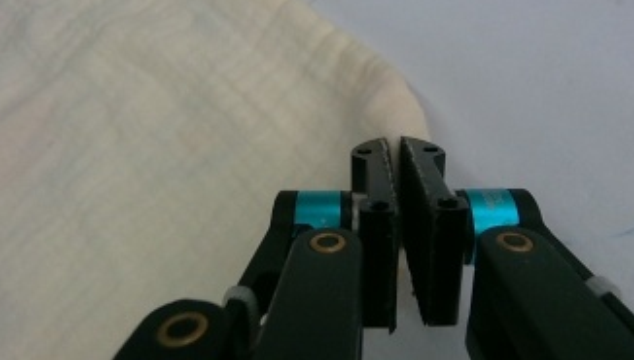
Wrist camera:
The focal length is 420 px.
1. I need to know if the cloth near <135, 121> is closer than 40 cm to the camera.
Yes
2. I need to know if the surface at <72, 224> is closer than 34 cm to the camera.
Yes
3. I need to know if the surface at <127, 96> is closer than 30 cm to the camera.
Yes
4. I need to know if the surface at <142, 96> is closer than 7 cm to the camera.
No
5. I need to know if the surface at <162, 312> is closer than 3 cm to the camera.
No
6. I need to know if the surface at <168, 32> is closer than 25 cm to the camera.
Yes
